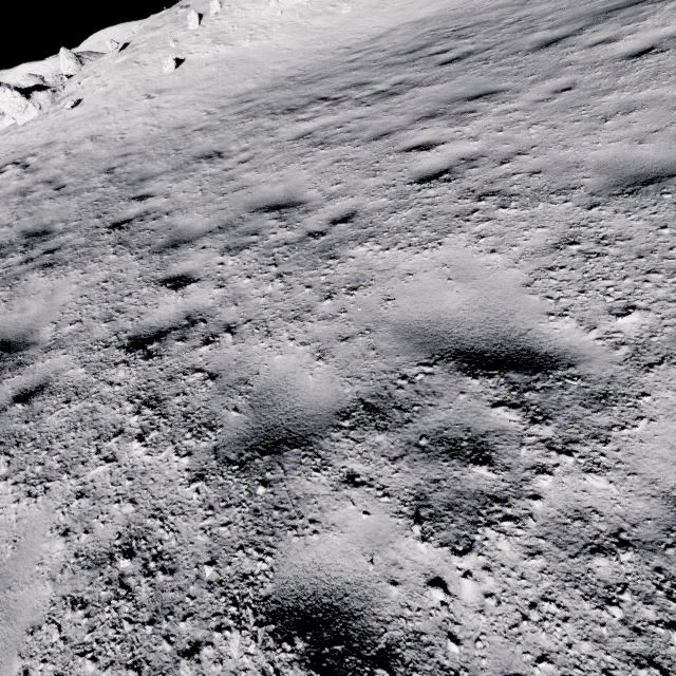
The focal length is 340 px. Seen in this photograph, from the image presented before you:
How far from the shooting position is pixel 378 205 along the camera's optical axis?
442 centimetres

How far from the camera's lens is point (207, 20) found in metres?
16.5

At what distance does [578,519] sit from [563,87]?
20.8 feet

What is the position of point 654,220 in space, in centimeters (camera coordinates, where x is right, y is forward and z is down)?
(264, 282, -98)

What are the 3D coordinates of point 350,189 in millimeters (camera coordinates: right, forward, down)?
(178, 4957, -2176)

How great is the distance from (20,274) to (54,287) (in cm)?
146

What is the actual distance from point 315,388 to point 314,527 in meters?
1.01

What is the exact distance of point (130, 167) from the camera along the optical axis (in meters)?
8.93

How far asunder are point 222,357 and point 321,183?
3.51 m

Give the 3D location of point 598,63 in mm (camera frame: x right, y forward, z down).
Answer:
(4192, 5441, -4413)

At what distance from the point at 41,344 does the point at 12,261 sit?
3717mm

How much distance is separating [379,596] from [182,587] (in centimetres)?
117

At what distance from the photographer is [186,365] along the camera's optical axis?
130 inches

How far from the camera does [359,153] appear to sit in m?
5.76

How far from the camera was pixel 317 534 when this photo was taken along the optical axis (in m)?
1.99

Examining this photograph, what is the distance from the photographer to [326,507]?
81.9 inches

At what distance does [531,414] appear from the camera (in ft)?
6.98

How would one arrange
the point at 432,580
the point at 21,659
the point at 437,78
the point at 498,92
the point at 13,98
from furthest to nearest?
the point at 13,98
the point at 437,78
the point at 498,92
the point at 21,659
the point at 432,580

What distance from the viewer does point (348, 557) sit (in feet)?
6.15

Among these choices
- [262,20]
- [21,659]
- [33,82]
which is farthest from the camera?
[33,82]

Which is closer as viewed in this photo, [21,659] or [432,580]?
[432,580]

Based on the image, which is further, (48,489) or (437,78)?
(437,78)

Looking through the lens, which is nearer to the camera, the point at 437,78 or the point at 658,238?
the point at 658,238
